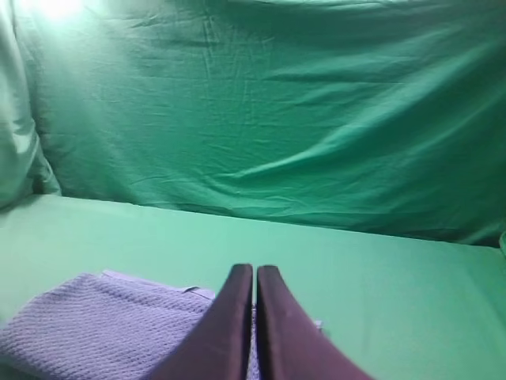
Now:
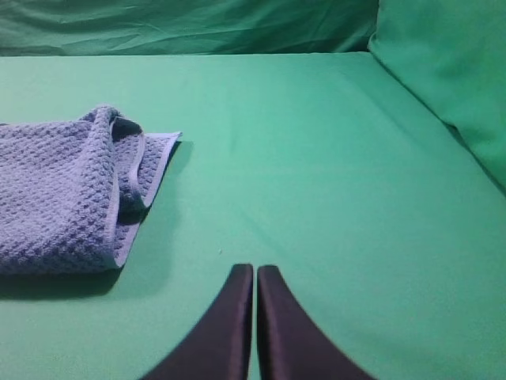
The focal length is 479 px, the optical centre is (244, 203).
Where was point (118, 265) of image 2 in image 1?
out of view
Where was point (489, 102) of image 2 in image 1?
out of view
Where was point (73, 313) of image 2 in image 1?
out of view
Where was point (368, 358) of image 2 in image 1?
out of view
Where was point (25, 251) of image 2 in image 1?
out of view
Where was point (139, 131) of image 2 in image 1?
hidden
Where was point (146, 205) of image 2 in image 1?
out of view
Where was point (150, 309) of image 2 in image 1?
out of view
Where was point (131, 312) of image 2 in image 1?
out of view
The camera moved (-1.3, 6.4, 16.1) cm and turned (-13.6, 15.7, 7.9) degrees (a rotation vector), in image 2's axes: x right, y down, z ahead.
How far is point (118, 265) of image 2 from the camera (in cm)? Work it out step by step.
Same point in image 1: out of view, so can't triangulate
Depth by eye ≈ 32.2 cm
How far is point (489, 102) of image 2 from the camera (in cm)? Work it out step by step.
Same point in image 1: out of view, so can't triangulate
Depth by eye ≈ 43.6 cm
